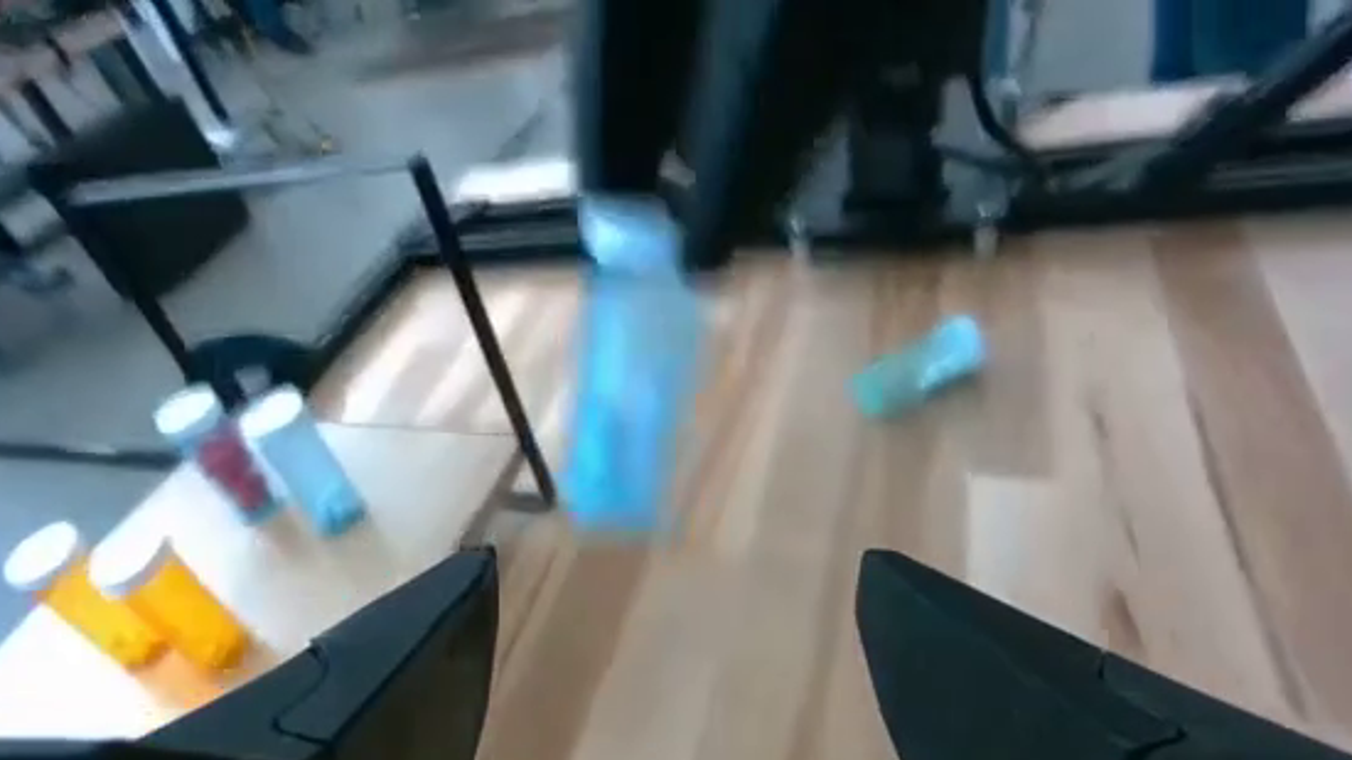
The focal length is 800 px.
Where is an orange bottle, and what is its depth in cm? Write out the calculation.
Pixel: (45, 564)
Opposite edges: (24, 538), (146, 660)
Size in pixels = √((146 − 24)² + (660 − 538)²) = 173 px
Actual size ≈ 6.5 cm
Distance from the camera = focal length × actual size / size in pixels = 800 × 6.5 / 173 = 30.1 cm
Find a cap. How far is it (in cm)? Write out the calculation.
Pixel: (188, 409)
Opposite edges: (156, 421), (217, 400)
Size in pixels = √((217 − 156)² + (421 − 400)²) = 65 px
Actual size ≈ 2.7 cm
Distance from the camera = focal length × actual size / size in pixels = 800 × 2.7 / 65 = 33.2 cm
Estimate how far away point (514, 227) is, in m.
0.623
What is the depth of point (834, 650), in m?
0.297
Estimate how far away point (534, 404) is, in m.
0.463
